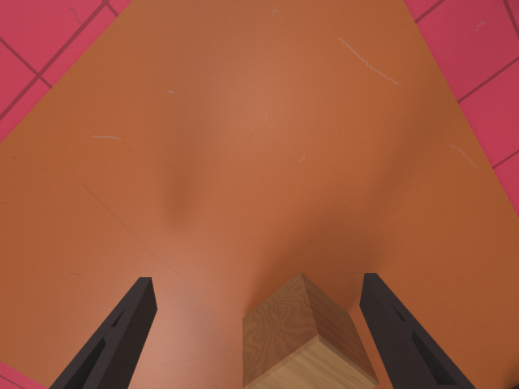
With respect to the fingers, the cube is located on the right.
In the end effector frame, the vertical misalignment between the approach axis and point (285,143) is 5 cm up.
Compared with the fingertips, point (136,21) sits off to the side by 4 cm left.
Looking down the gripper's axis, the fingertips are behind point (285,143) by 2 cm.
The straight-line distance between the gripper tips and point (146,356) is 8 cm.
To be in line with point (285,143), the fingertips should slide 1 cm right.
